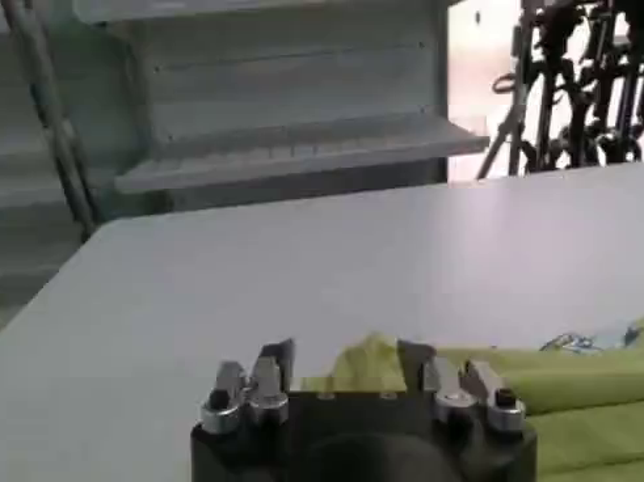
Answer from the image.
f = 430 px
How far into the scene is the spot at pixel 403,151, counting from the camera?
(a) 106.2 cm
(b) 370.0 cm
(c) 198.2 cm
(a)
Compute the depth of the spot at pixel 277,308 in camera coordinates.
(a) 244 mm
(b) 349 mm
(b)
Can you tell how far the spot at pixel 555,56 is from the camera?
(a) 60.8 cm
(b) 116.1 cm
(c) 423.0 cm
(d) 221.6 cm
(b)
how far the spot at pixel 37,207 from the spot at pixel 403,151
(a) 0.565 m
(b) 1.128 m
(b)
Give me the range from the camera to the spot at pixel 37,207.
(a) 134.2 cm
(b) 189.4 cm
(a)
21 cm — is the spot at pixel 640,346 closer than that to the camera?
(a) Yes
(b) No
(b)
